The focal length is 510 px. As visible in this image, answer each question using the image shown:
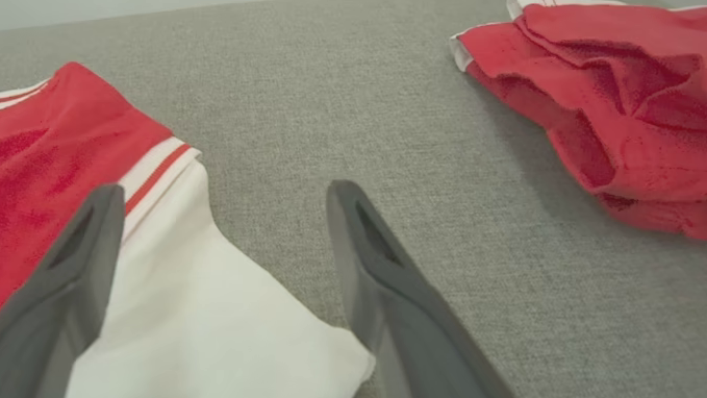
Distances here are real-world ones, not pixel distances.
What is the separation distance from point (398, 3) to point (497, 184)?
0.209 meters

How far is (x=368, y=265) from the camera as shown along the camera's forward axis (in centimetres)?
9.1

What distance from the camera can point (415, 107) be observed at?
0.846ft

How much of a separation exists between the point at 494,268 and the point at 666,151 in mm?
63

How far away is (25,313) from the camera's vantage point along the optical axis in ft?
0.225

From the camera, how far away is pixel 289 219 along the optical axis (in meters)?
0.196

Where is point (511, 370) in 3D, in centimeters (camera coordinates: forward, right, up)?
(16.4, 4.5, -5.0)

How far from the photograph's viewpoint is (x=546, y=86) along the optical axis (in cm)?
20.9

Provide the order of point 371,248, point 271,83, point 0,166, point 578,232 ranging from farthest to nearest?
point 271,83, point 578,232, point 0,166, point 371,248

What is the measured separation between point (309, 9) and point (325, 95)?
136 millimetres

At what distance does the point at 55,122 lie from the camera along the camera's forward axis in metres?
0.177

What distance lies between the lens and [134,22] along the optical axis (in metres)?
0.349

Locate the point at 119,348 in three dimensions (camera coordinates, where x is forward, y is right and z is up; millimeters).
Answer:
(150, -72, -47)

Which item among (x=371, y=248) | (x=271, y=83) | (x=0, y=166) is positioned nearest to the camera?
(x=371, y=248)

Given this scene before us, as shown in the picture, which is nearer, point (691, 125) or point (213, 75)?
point (691, 125)

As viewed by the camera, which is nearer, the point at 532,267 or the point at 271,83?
the point at 532,267

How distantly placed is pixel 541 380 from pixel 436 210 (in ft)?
0.226

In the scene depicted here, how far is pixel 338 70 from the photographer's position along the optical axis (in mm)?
284

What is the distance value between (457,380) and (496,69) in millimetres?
213

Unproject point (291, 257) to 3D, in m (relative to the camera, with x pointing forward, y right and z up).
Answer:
(0.183, -0.022, -0.021)

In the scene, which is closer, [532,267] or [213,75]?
[532,267]

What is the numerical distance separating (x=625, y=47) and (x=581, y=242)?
0.230ft

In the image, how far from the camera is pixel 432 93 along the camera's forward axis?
0.268 meters
